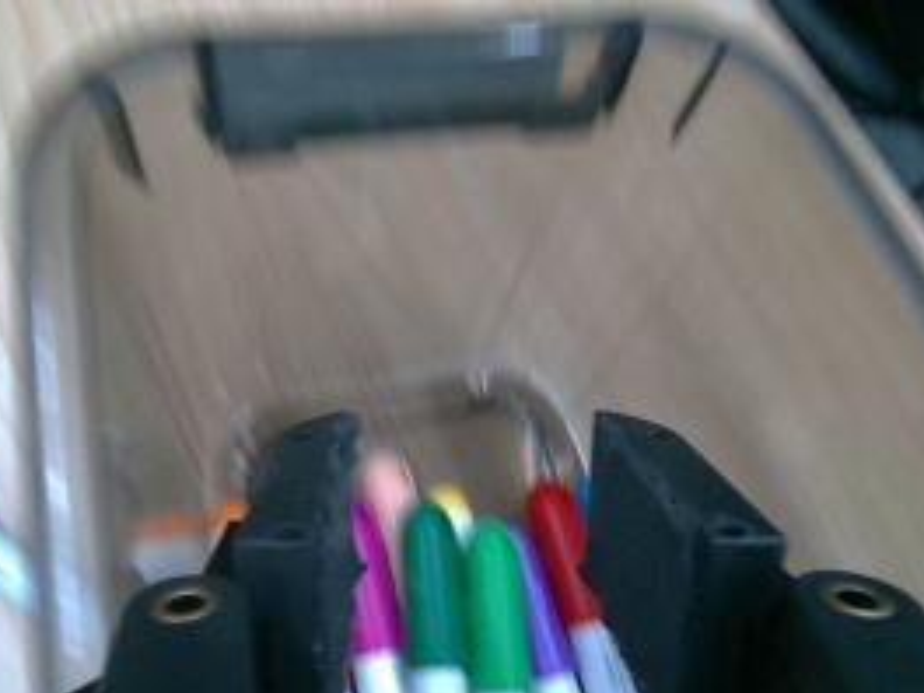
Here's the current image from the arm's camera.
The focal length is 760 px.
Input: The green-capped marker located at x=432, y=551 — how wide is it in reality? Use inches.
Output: 0.6
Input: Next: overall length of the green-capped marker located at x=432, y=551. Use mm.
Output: 43
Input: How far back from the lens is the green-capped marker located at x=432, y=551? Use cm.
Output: 20.9
